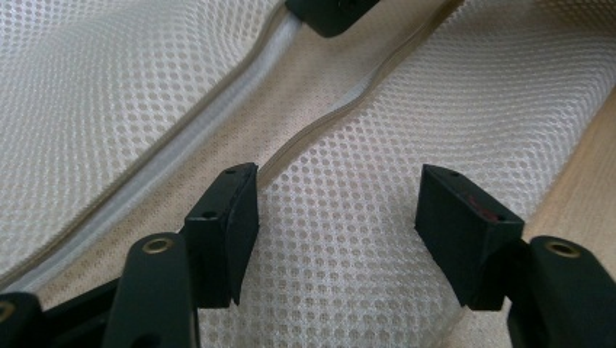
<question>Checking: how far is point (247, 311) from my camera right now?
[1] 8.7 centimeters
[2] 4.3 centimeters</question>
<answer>1</answer>
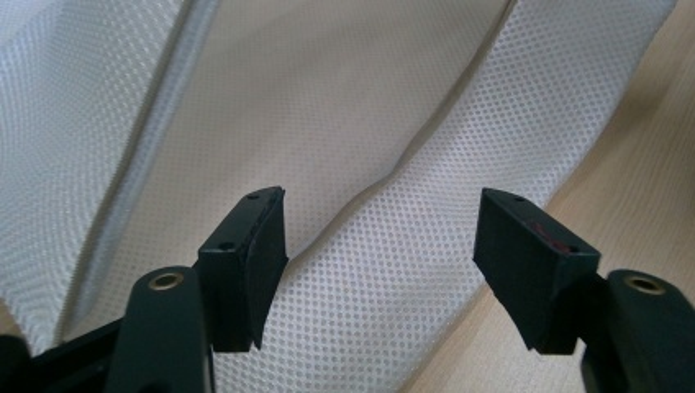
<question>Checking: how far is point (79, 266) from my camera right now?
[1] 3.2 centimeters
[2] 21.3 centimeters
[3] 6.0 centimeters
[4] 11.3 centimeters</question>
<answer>4</answer>
